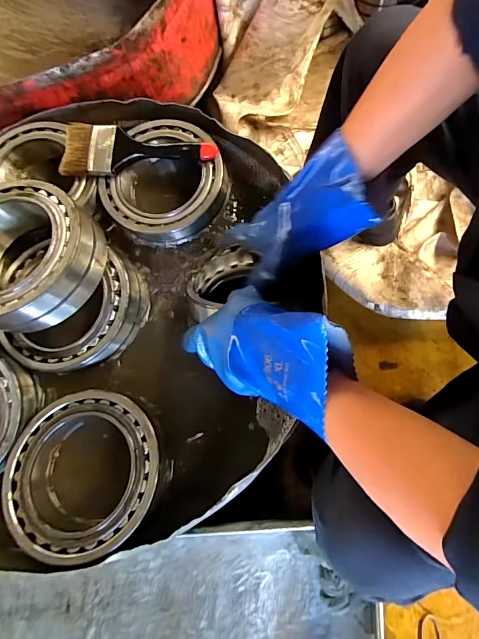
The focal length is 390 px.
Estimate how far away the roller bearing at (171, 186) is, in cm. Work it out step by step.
Edges: (97, 182), (229, 182)
Actual span across the view ≈ 18.1 cm
Apparent span = 229 - 97 = 132 px
Depth = focal length · actual span / apparent span = 390 · 18.1 / 132 = 53.5 cm
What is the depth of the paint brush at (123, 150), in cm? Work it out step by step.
Edges: (63, 150), (219, 150)
Actual span across the view ≈ 20.4 cm
Apparent span = 219 - 63 = 156 px
Depth = focal length · actual span / apparent span = 390 · 20.4 / 156 = 51.0 cm
